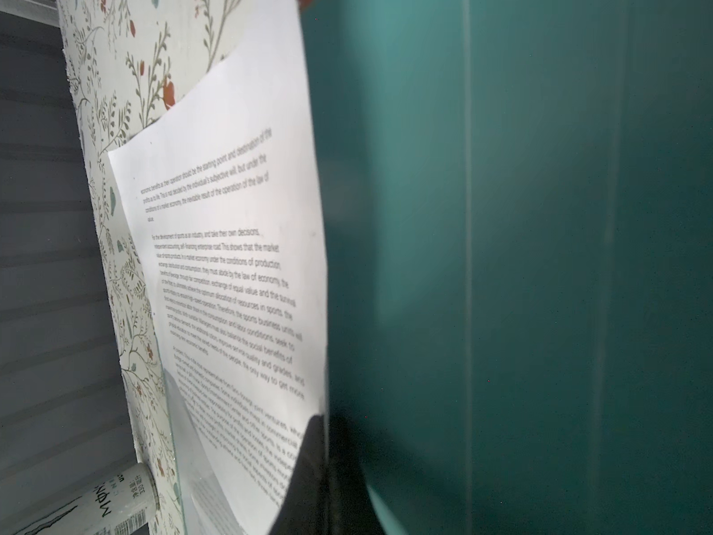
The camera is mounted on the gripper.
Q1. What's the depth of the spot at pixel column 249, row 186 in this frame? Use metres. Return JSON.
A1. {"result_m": 0.104}

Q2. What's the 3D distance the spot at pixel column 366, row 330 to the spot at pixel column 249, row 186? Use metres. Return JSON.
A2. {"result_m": 0.063}

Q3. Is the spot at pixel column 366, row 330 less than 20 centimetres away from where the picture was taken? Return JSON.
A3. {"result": true}

